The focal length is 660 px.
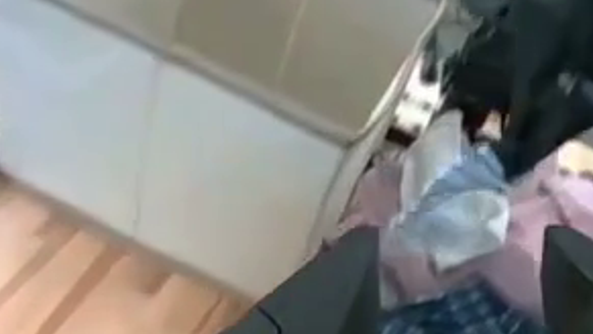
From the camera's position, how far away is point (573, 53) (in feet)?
1.205

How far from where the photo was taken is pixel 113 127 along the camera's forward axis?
0.527m

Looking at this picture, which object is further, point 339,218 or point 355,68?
point 355,68

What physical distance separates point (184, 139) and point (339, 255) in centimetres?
42.2

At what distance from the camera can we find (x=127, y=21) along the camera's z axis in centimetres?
69.0

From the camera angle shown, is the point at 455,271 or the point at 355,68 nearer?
the point at 455,271

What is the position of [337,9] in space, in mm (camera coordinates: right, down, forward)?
(46, -173, 722)

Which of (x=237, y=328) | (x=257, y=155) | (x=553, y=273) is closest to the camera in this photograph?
(x=237, y=328)

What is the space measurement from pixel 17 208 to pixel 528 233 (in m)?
0.452

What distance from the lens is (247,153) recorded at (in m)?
0.486

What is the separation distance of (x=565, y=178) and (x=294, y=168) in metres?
0.356

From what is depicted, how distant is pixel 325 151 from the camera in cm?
45.6

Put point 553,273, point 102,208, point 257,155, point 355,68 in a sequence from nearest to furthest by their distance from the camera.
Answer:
1. point 553,273
2. point 257,155
3. point 102,208
4. point 355,68

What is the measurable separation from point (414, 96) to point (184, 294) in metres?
0.414

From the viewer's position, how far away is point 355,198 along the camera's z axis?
66.2cm

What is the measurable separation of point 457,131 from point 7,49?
1.413 feet

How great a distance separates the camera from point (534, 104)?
0.406m

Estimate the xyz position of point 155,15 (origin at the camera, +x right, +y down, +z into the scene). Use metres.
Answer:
(-0.150, -0.167, 0.751)

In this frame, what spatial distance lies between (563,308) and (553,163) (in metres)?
0.657

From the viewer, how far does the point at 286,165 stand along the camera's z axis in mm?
477

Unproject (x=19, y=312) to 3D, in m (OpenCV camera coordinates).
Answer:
(-0.202, 0.108, 0.534)

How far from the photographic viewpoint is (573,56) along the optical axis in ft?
1.208

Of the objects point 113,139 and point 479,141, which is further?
point 479,141
